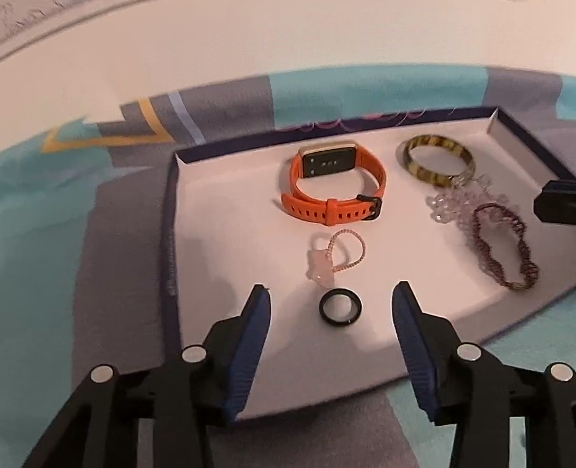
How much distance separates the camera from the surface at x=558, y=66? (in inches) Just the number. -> 12.1
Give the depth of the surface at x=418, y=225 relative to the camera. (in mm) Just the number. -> 200
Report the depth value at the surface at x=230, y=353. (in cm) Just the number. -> 8.4
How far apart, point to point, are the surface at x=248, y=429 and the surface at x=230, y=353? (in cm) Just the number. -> 7.5
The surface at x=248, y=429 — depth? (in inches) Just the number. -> 5.2
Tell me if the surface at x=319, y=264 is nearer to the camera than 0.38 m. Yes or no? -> Yes
